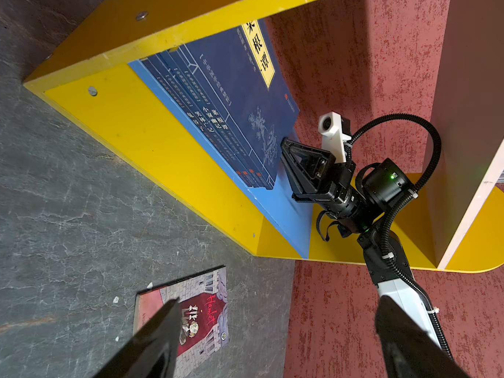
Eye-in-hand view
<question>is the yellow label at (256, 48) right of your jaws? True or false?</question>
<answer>false</answer>
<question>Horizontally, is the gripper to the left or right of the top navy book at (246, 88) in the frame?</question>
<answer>right</answer>
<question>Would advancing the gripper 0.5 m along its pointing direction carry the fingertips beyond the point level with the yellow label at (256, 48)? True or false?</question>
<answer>true</answer>
